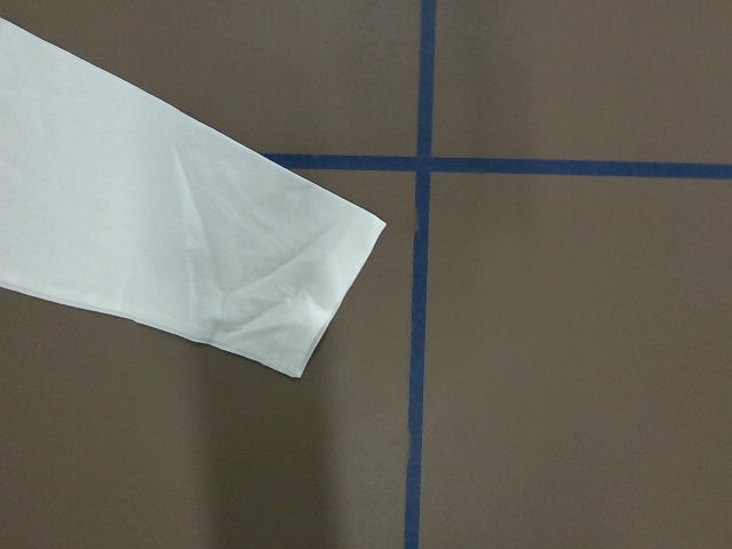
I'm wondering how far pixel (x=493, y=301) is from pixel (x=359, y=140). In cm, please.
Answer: 14.3 cm.
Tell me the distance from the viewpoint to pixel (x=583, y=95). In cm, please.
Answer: 35.6 cm.
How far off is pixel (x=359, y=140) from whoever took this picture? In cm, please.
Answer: 36.1 cm.
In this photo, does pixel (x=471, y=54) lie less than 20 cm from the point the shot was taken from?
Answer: No.
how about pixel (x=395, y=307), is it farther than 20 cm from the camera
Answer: Yes.
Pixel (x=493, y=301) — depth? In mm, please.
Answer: 362 mm.
